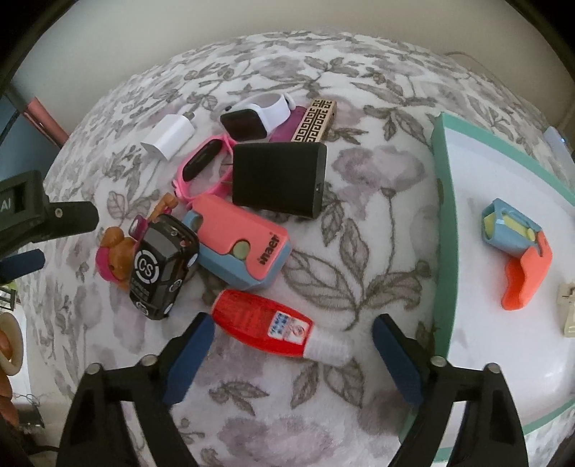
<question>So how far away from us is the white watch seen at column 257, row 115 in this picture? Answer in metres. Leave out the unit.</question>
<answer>0.141</answer>
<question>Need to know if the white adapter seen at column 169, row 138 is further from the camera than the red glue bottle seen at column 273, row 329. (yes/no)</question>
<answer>Yes.</answer>
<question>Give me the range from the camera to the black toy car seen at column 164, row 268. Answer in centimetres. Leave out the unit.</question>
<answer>10.2</answer>
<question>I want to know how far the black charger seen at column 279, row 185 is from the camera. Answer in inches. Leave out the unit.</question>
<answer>4.6</answer>
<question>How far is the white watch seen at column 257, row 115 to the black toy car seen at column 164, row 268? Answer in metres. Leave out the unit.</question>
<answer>0.125</answer>
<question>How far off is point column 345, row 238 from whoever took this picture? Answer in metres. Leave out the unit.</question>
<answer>0.134</answer>
